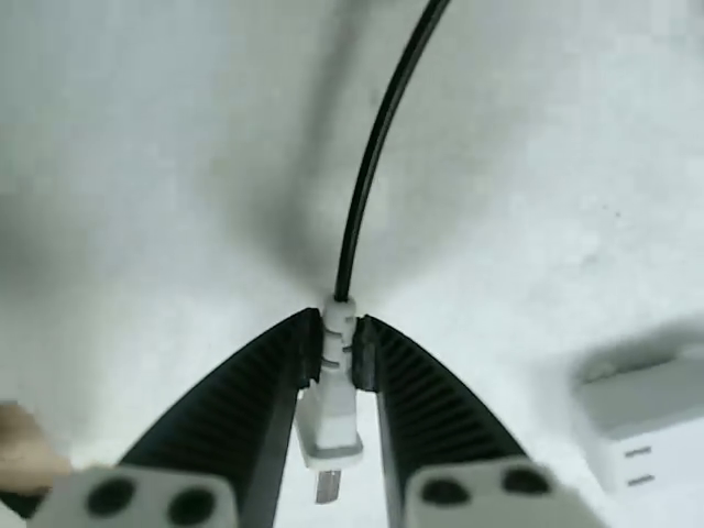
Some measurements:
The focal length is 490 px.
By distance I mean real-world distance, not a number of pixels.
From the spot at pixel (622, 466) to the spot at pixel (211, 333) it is 11.6 cm.
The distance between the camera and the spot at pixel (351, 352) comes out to 12.4 cm.
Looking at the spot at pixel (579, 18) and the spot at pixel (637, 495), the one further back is the spot at pixel (637, 495).
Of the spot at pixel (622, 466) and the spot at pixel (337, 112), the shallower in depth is the spot at pixel (337, 112).
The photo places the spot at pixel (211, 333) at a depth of 13.5 cm.
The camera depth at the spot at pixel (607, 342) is 14.2 cm.
